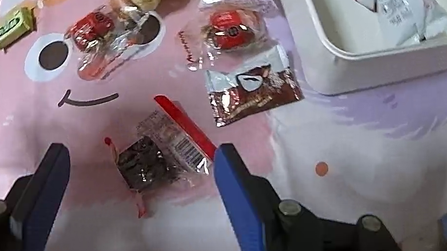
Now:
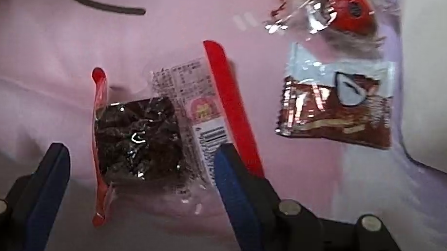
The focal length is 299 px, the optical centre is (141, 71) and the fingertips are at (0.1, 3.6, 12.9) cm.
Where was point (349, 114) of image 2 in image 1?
[256, 95]
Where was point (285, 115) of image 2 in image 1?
[218, 114]
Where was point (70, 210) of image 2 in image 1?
[125, 216]
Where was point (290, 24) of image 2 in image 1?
[201, 59]
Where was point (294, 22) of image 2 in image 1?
[203, 57]
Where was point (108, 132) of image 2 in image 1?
[125, 166]
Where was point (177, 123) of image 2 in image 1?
[157, 146]
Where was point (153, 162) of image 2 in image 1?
[153, 171]
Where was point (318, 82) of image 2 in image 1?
[227, 87]
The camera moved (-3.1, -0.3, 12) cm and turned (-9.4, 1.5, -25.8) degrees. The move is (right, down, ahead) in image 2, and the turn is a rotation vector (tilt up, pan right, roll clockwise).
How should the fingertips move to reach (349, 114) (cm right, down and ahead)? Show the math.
Same point in image 1: (256, 95)
Lens distortion: too large to triangulate
Depth by eye ≈ 13.4 cm
Right of the camera ≈ 11.4 cm
Down from the camera ≈ 2.4 cm
Offset = (right, down, depth) - fingertips = (11.4, 2.4, 13.4) - (0.1, 3.6, 12.9) = (11.3, -1.2, 0.5) cm
Between the fingers? no
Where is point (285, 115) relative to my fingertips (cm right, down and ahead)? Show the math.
Same point in image 1: (218, 114)
Lens distortion: too large to triangulate
Depth by eye ≈ 14.9 cm
Right of the camera ≈ 7.9 cm
Down from the camera ≈ 2.4 cm
Offset = (right, down, depth) - fingertips = (7.9, 2.4, 14.9) - (0.1, 3.6, 12.9) = (7.8, -1.2, 2.0) cm
Between the fingers? no
